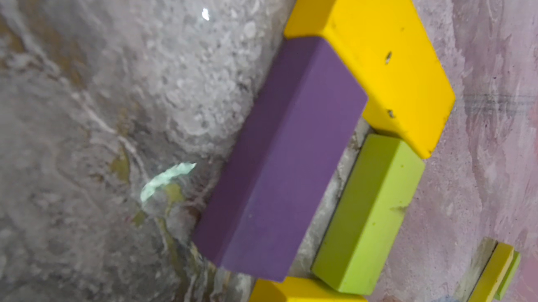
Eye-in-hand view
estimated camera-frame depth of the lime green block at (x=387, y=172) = 0.106 m
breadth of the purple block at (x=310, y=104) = 0.030 m
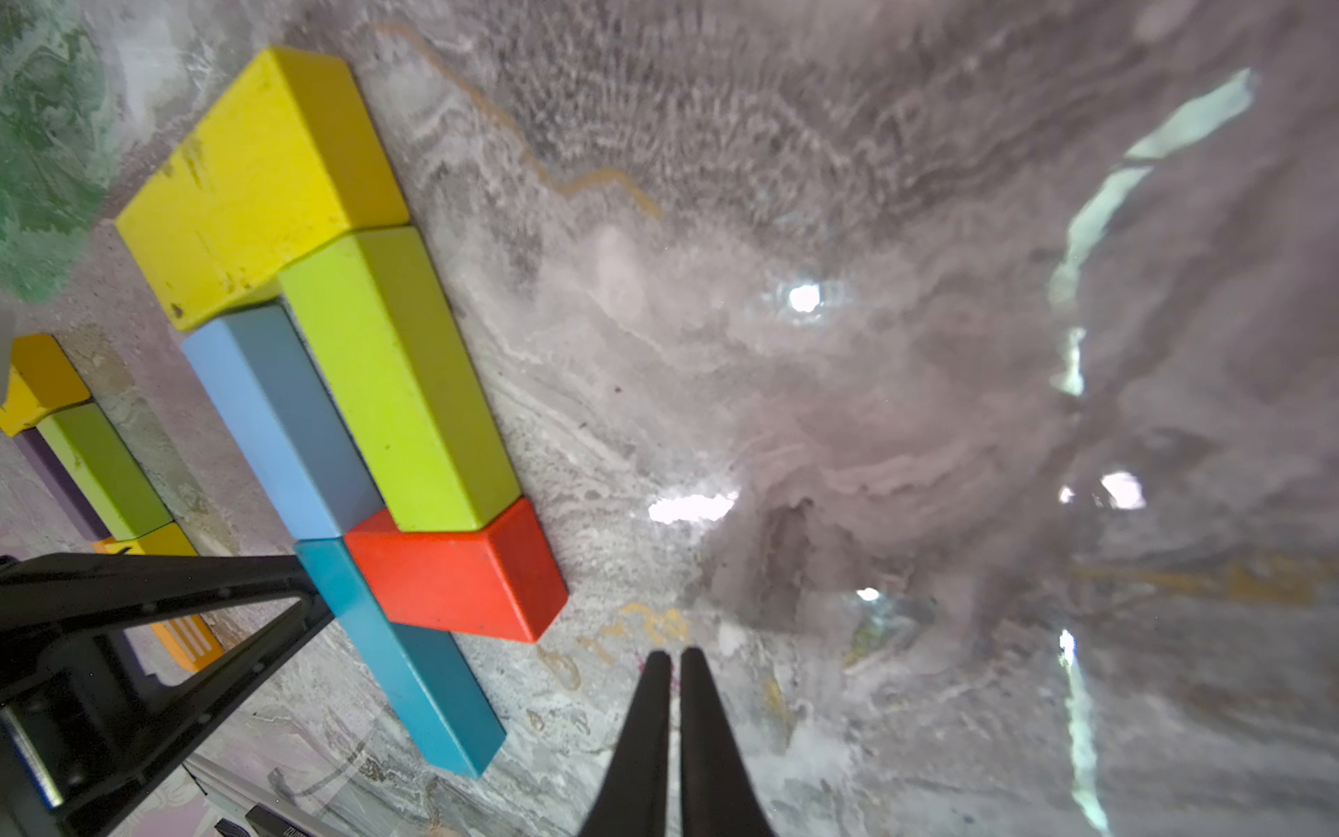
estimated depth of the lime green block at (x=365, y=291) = 0.089 m
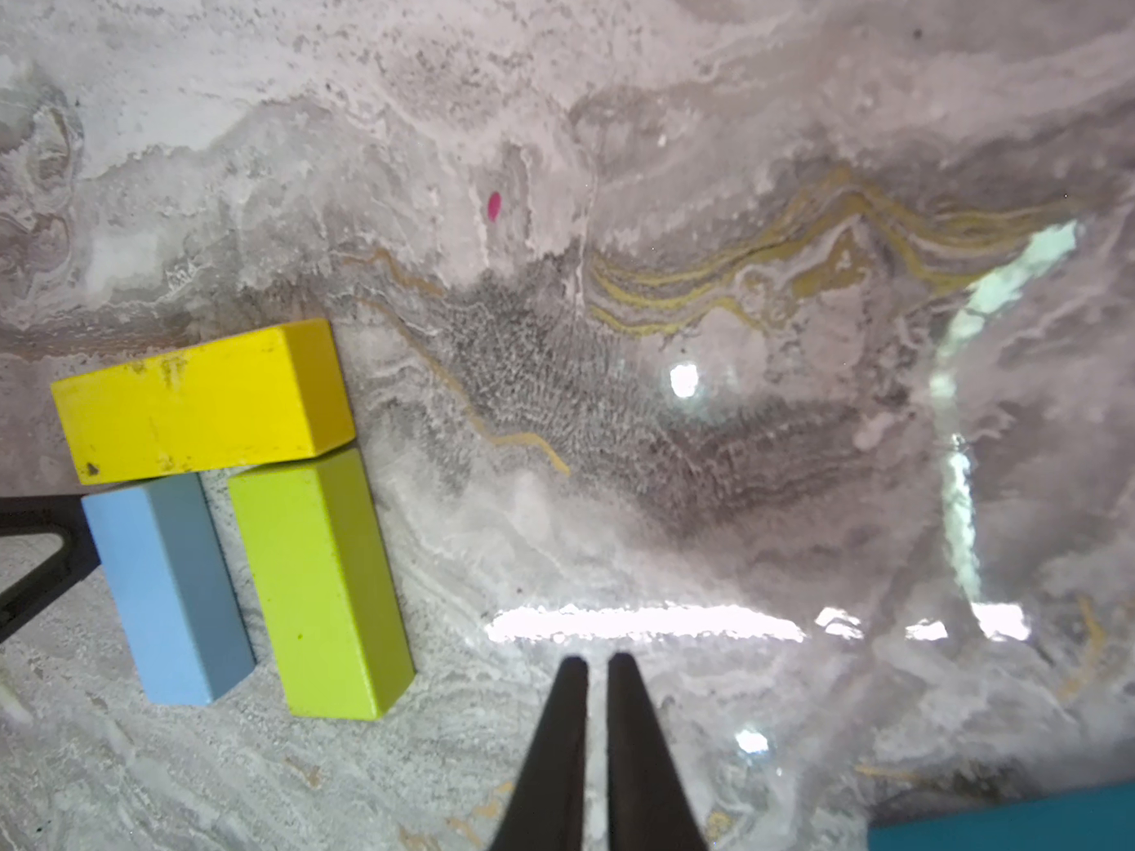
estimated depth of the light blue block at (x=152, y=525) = 0.147 m
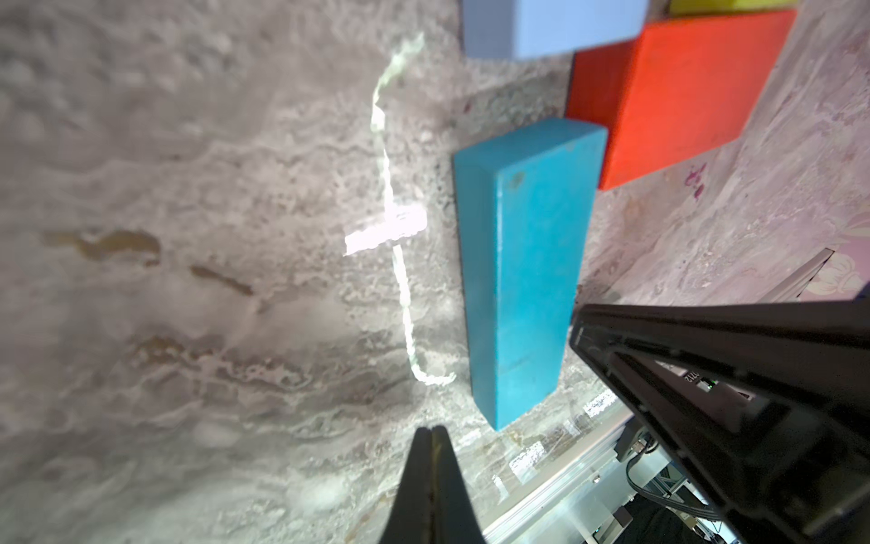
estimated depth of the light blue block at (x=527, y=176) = 0.057 m
